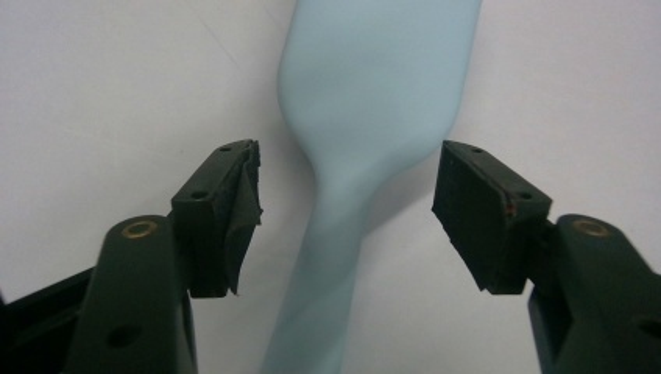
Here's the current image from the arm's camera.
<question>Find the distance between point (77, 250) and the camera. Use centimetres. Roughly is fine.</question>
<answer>around 14 cm</answer>
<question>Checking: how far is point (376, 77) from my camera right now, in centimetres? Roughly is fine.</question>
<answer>around 12 cm</answer>
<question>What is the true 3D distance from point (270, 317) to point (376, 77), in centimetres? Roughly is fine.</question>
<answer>around 11 cm</answer>
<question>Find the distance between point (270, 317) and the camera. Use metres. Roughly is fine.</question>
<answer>around 0.14 m</answer>
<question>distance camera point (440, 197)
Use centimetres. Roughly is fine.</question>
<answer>around 11 cm</answer>
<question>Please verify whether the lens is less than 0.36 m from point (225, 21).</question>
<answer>yes</answer>
